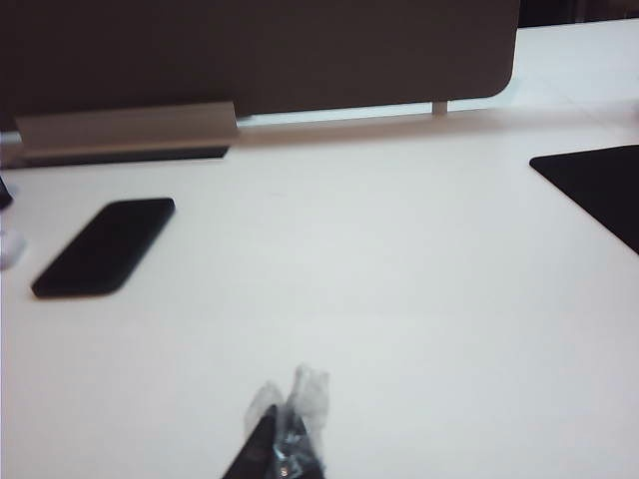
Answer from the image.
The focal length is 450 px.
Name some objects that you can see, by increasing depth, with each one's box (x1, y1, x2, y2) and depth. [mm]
black smartphone: [32, 198, 175, 297], 433 mm
black mouse pad: [530, 146, 639, 253], 473 mm
white round object: [0, 230, 26, 270], 478 mm
dark desk divider panel: [0, 0, 519, 130], 683 mm

